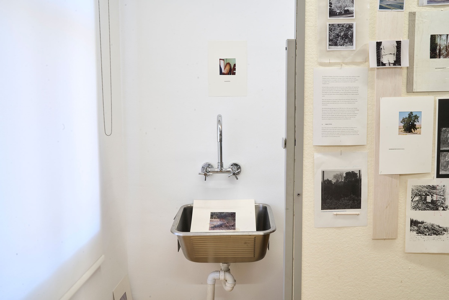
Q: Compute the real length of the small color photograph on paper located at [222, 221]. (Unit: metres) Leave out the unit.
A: 0.136
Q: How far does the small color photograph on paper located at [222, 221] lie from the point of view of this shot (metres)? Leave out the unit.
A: 2.078
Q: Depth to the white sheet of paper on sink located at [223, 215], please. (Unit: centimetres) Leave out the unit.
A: 210.7
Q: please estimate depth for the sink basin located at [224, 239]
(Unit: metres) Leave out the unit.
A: 1.884
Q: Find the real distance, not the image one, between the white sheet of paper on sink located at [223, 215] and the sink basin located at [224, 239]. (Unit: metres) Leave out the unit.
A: 0.235
